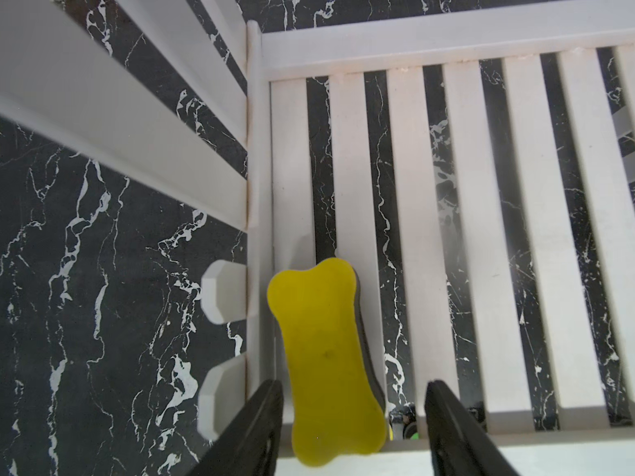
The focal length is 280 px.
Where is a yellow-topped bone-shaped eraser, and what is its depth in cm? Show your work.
Position in the image: (313, 297)
Endpoints: (288, 368), (369, 354)
Apparent size = √((369 - 288)² + (368 - 354)²) = 82 px
Real size ≈ 3.2 cm
Distance from the camera = focal length × real size / apparent size = 280 × 3.2 / 82 = 10.9 cm
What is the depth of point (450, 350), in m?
0.12
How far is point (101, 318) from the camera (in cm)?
26.9
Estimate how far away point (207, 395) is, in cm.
8.9
